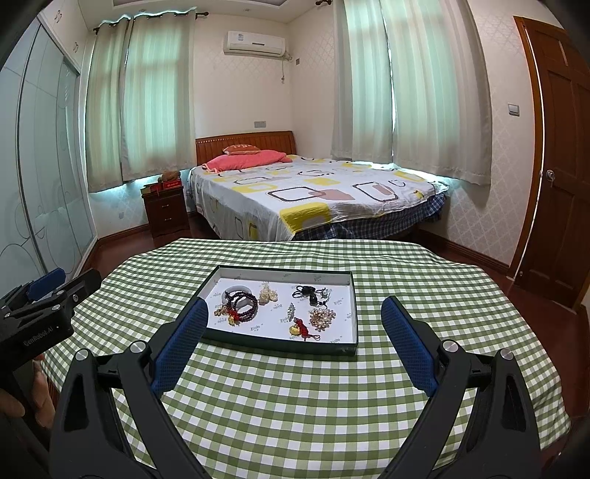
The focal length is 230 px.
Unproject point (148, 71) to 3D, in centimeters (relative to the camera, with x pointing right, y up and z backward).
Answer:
(-164.1, 186.3, -161.0)

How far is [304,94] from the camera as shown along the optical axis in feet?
8.332

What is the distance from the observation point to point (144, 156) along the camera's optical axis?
6.441 ft

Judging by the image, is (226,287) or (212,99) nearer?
(226,287)

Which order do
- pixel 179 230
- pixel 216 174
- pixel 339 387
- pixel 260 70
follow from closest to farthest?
pixel 339 387, pixel 216 174, pixel 179 230, pixel 260 70

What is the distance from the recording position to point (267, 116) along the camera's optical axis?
2722mm

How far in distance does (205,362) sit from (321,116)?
8.941 feet

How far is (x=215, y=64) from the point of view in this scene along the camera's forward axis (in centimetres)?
208.4

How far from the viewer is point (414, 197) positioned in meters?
1.261

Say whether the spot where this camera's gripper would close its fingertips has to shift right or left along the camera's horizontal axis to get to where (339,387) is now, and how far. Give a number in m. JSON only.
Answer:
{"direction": "right", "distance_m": 0.064}

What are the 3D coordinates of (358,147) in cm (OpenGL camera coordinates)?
(60.2, 86.4, -199.0)

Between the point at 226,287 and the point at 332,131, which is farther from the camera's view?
the point at 332,131

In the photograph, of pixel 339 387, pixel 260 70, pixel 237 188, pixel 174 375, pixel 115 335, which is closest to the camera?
pixel 174 375

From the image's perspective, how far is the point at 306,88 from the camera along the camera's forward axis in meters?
2.479

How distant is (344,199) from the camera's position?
39.09 inches

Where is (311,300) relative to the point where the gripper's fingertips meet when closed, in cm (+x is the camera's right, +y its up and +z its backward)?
(3.2, -9.2, -32.5)

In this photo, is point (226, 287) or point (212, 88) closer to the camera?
point (226, 287)

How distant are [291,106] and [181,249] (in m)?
2.842

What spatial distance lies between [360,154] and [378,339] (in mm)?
1970

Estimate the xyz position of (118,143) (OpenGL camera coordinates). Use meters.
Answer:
(-1.869, 1.003, -1.704)

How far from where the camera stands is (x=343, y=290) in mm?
493

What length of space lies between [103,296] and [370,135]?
2.172m

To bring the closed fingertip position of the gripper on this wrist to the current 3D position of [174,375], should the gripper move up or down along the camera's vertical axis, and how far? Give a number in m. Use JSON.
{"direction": "down", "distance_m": 0.020}

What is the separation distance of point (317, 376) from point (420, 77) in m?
1.985

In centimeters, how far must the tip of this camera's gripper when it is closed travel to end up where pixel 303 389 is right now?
23.9

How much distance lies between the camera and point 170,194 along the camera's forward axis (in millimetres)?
2028

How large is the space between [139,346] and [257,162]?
2.371 metres
